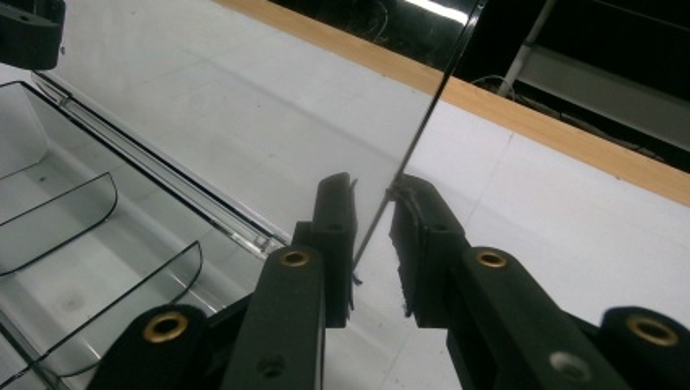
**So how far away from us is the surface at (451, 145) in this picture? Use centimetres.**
25.7 cm.

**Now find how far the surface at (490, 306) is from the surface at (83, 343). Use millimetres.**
124 mm.

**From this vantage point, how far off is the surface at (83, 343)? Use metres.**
0.113 m.

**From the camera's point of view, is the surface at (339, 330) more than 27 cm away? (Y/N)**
N.

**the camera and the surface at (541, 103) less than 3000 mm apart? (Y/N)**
Y.

